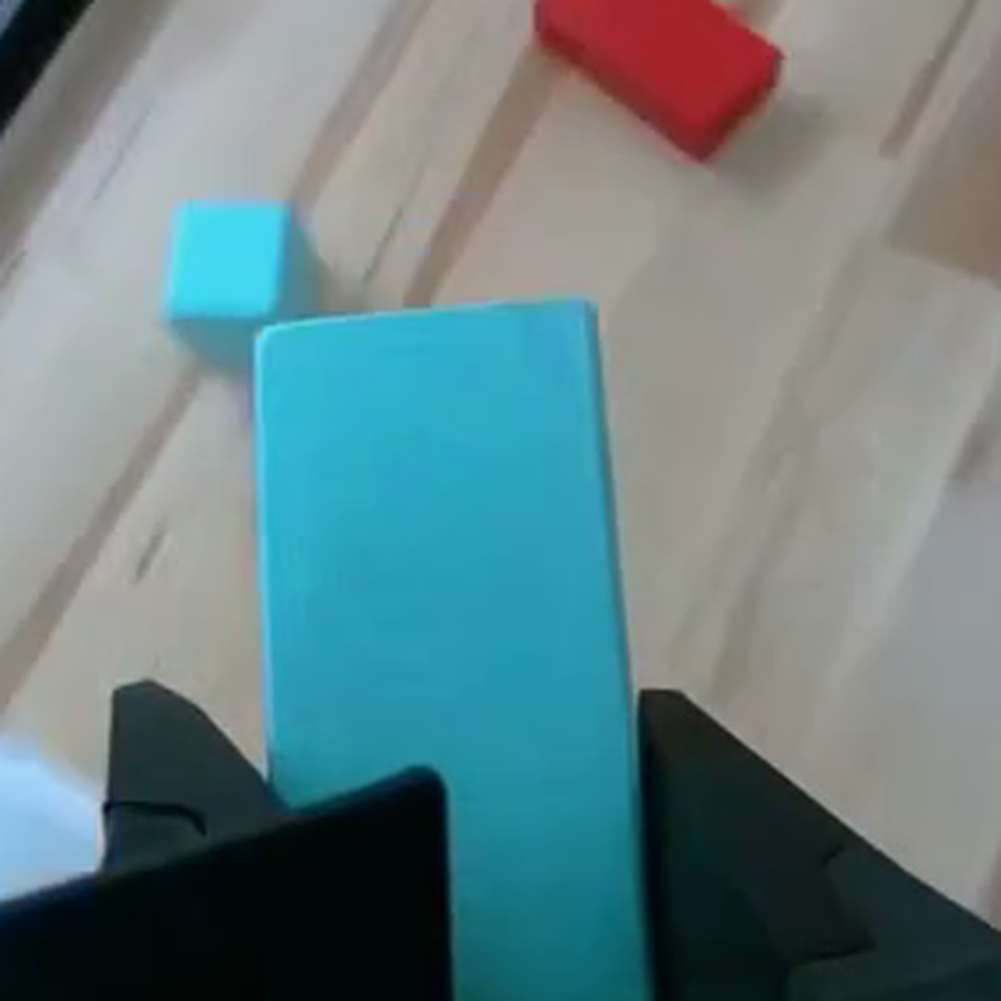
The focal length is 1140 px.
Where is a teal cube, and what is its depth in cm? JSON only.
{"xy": [243, 264], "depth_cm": 26.7}
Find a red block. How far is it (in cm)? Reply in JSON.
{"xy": [631, 22], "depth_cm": 28.7}
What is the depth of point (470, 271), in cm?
29.1
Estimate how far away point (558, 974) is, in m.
0.092
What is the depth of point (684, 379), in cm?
27.7
